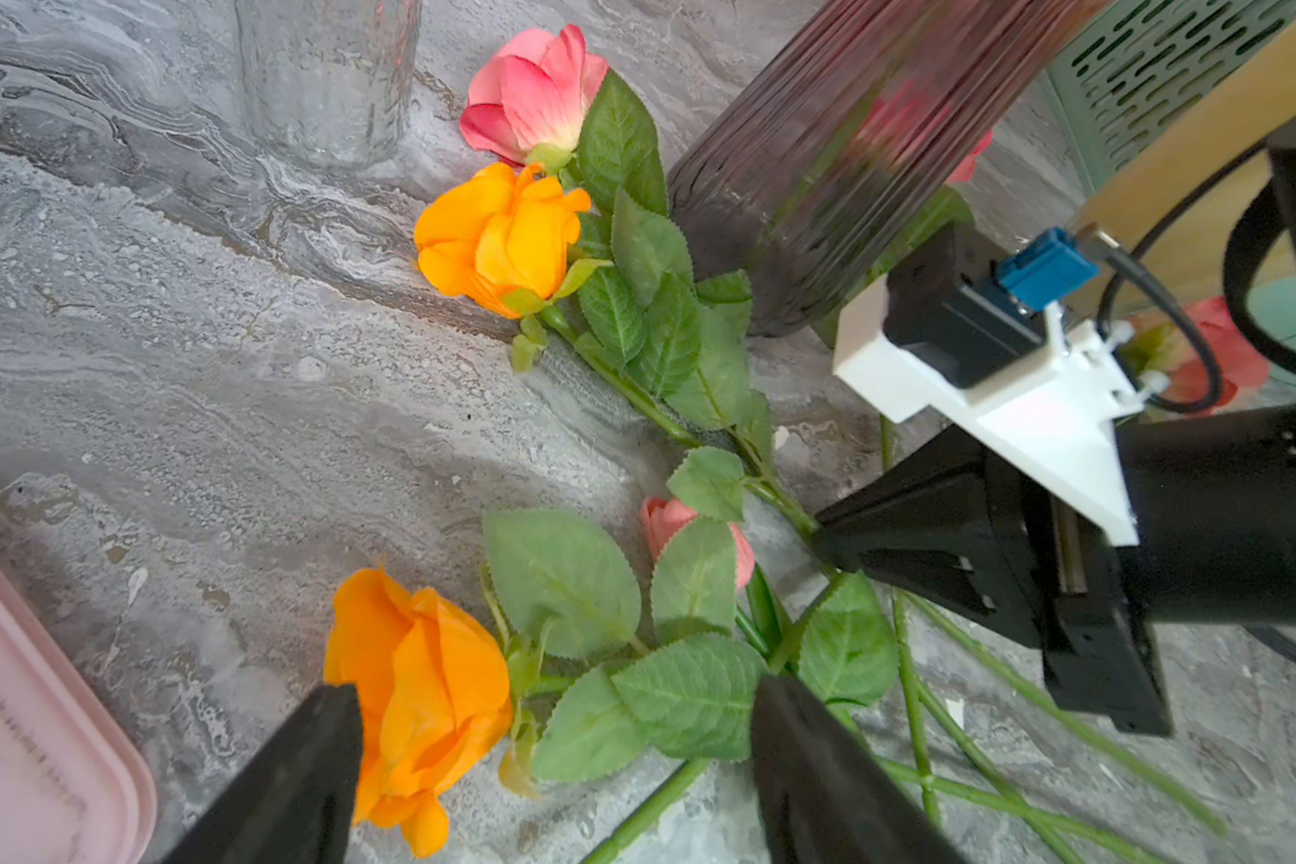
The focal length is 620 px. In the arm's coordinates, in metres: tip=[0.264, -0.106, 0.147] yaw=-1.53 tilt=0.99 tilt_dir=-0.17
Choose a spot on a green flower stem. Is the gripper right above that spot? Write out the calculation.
Green flower stem: pixel (637, 824)
Spot straight below the gripper: (460, 700)
Gap right in the image ~ 0.068 m
Gap up in the image ~ -0.035 m
Image right, in the arm's axes = (cos(yaw), sin(yaw)) = (cos(-1.53), sin(-1.53)) = (0.041, -0.999)
Image up, in the arm's axes = (-sin(yaw), cos(yaw)) = (0.999, 0.041)
Move = gap right * image right + gap up * image up = 0.068 * (0.041, -0.999) + (-0.035) * (0.999, 0.041) = (-0.032, -0.069) m
Target = tip + move = (0.264, -0.106) + (-0.032, -0.069) = (0.232, -0.175) m
Length of the move = sqrt((-0.032)**2 + (-0.069)**2) = 0.076 m
Lined up (within 0.02 m)? 0.076 >= 0.02, so no
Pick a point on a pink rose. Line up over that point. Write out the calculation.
Pink rose: pixel (531, 93)
Spot straight below the gripper: (460, 700)
Gap right in the image ~ 0.016 m
Gap up in the image ~ 0.229 m
Image right, in the arm's axes = (cos(yaw), sin(yaw)) = (cos(-1.53), sin(-1.53)) = (0.041, -0.999)
Image up, in the arm's axes = (-sin(yaw), cos(yaw)) = (0.999, 0.041)
Move = gap right * image right + gap up * image up = 0.016 * (0.041, -0.999) + 0.229 * (0.999, 0.041) = (0.229, -0.007) m
Target = tip + move = (0.264, -0.106) + (0.229, -0.007) = (0.493, -0.113) m
Length of the move = sqrt(0.229**2 + (-0.007)**2) = 0.229 m
Lined up before the move (within 0.02 m)? 0.229 >= 0.02, so no
